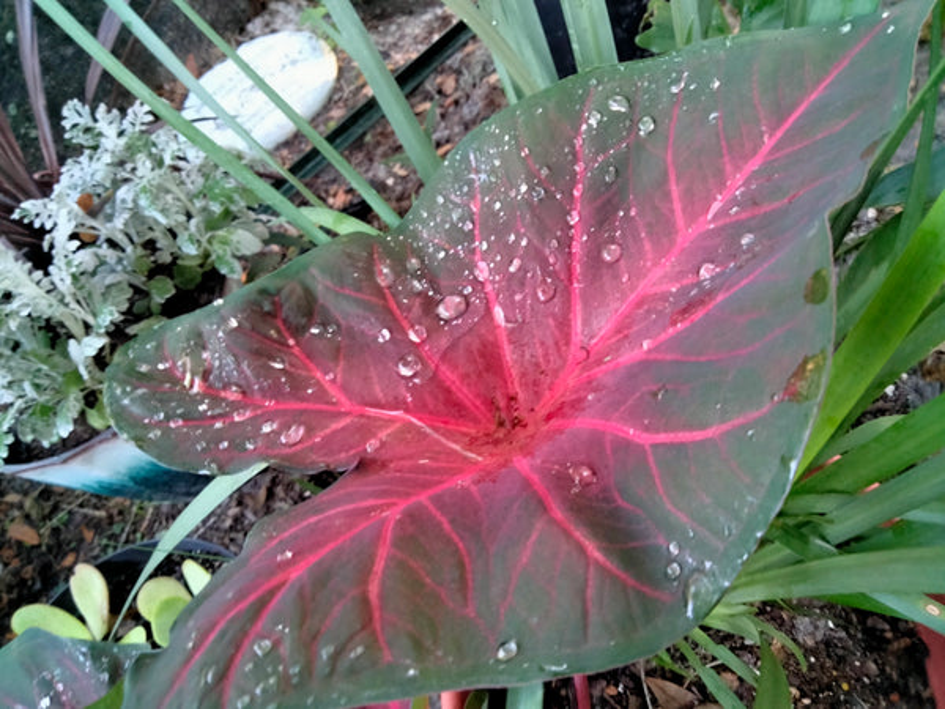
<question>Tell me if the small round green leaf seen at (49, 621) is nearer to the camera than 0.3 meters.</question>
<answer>No.</answer>
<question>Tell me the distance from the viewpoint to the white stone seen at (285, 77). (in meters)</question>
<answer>Around 0.928 meters.</answer>
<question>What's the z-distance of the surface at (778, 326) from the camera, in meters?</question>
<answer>Around 0.351 meters.</answer>
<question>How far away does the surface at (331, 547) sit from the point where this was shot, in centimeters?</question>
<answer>Around 38.9 centimeters.</answer>
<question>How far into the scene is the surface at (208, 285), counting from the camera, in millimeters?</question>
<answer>Around 703 millimeters.</answer>
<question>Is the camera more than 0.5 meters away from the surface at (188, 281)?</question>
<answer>Yes.</answer>
